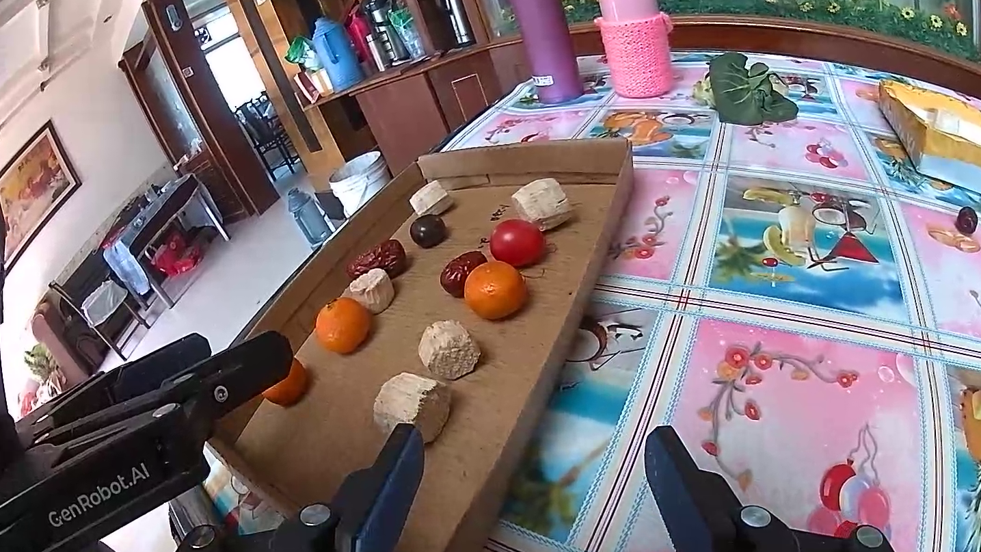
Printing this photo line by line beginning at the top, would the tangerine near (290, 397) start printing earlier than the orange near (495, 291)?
No.
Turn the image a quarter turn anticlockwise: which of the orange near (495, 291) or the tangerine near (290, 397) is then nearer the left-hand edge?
The orange.
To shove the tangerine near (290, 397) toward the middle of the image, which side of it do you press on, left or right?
Left.
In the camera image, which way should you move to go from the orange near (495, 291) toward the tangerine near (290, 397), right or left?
Left.
